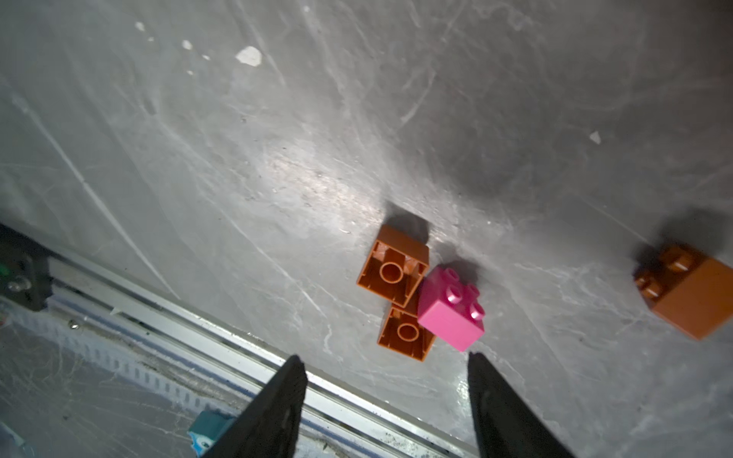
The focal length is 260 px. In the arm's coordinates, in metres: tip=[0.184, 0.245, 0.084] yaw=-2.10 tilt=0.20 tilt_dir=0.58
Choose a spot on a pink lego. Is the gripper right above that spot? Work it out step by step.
Pink lego: at (451, 313)
Spot straight below the gripper: (402, 279)
Offset right in the image ≈ 0.027 m
Offset up in the image ≈ -0.009 m
Image right, in the arm's axes = (cos(yaw), sin(yaw)) = (cos(-2.10), sin(-2.10)) = (-0.505, -0.863)
Image up, in the arm's axes = (-sin(yaw), cos(yaw)) = (0.863, -0.505)
Move = offset right · image right + offset up · image up = 0.027 · (-0.505, -0.863) + (-0.009) · (0.863, -0.505) = (-0.021, -0.019) m
Goal = tip + move = (0.184, 0.245) + (-0.021, -0.019) = (0.163, 0.226) m
Distance to move = √((-0.021)² + (-0.019)²) = 0.028 m
Lined up (within 0.02 m)? 0.028 ≥ 0.02, so no
